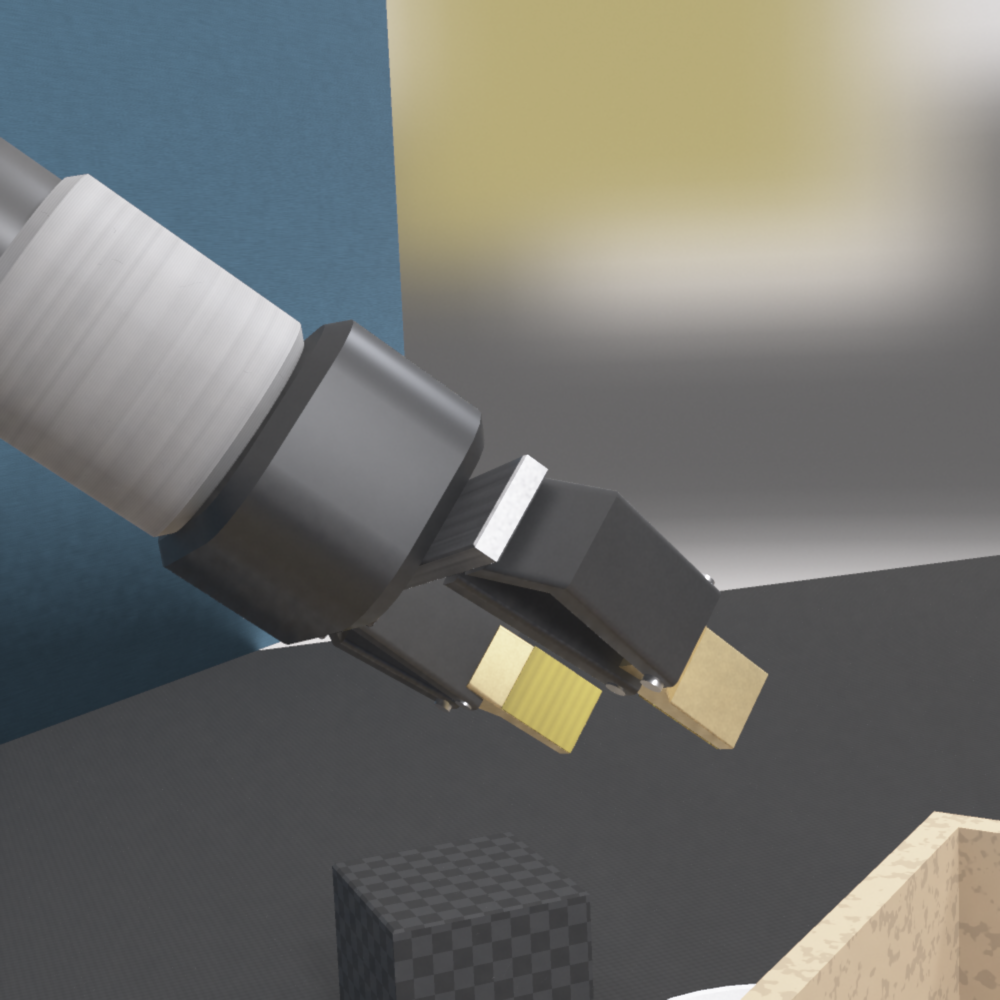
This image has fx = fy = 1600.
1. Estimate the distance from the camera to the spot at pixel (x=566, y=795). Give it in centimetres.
333.4
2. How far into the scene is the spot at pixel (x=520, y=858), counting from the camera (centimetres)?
232.1
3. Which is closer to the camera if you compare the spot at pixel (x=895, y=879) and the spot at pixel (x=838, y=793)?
spot at pixel (x=895, y=879)
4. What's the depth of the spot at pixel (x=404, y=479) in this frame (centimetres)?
32.3
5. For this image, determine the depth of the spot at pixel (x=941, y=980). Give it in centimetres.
35.9
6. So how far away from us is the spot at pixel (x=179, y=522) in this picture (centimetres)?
33.3
